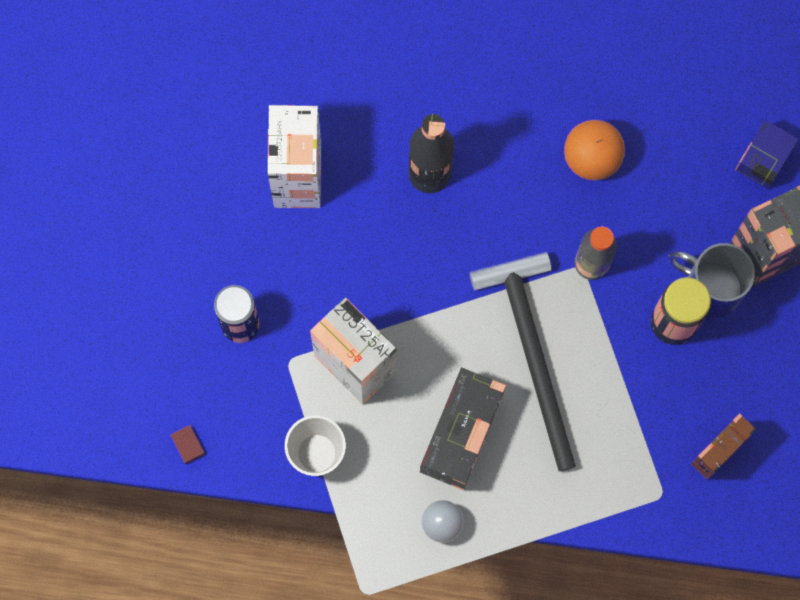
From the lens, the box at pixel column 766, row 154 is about 3.07 m away.
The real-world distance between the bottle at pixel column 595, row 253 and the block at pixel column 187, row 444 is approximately 0.61 m.
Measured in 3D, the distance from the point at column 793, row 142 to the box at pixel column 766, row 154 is 0.04 m.
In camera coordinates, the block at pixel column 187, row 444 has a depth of 3.01 m.
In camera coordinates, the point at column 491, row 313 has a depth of 3.06 m.
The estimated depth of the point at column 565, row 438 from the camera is 3.00 m.
